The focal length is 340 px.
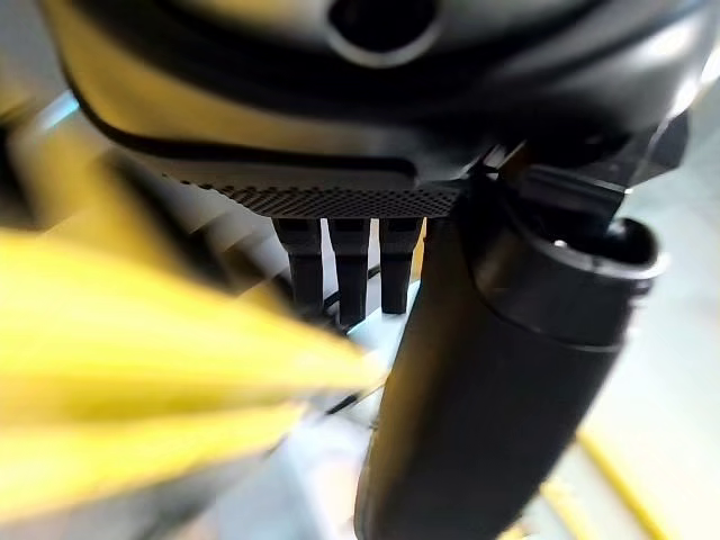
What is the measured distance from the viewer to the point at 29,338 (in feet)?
0.81

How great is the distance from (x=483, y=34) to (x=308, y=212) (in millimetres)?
50

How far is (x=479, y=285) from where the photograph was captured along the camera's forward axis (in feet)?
0.20

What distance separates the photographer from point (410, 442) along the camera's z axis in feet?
0.27

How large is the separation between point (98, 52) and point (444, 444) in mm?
93

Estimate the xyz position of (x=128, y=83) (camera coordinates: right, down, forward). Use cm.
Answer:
(-3.7, -3.0, 5.1)

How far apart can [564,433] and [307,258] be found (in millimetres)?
111

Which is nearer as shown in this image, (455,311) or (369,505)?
(455,311)

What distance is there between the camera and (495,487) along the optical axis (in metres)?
0.08

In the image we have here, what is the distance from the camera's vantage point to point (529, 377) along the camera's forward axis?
65 millimetres

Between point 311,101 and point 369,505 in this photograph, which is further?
point 369,505

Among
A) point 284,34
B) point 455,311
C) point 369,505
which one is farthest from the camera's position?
point 369,505

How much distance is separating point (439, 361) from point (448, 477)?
0.03 meters

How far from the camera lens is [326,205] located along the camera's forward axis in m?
0.08

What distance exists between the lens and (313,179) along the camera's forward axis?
60 mm

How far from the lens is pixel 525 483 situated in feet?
0.27

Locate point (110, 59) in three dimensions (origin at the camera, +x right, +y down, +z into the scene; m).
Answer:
(-0.038, -0.032, 0.048)

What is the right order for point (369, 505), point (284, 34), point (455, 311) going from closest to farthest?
point (284, 34) → point (455, 311) → point (369, 505)

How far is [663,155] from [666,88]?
0.180 feet

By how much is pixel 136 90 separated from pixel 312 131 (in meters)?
0.03

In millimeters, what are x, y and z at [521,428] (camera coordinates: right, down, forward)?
(30, 30, 70)

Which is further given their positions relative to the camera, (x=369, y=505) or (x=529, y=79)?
(x=369, y=505)

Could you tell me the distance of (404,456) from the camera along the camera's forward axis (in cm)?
8.6
